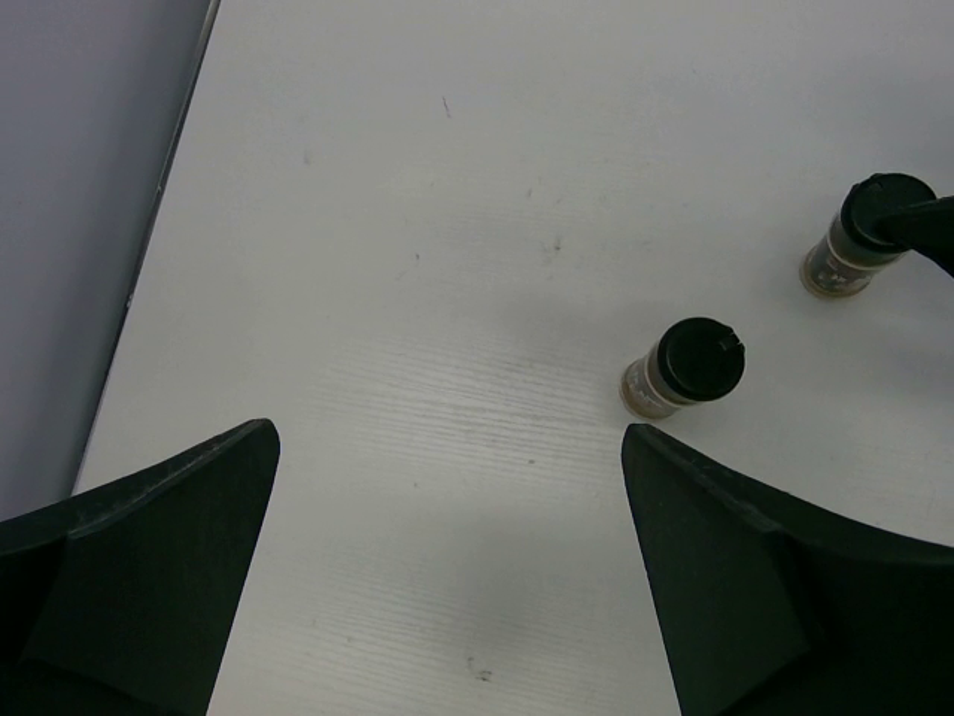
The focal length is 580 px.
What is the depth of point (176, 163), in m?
0.428
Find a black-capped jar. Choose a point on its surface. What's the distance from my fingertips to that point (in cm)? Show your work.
Where the fingertips would meet: pixel (449, 434), depth ≈ 14.9 cm
Black-capped jar: pixel (693, 366), depth ≈ 27.1 cm
Ahead = object depth - fingertip depth = 27.1 - 14.9 = 12.2 cm
Right of the fingertips ≈ 11.0 cm
Down from the fingertips ≈ -1.8 cm
Straight-line distance = sqrt(ahead^2 + right^2 + down^2) = sqrt(12.2^2 + 11.0^2 + (-1.8)^2) = 16.5 cm
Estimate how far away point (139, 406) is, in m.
0.393
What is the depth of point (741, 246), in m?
0.388
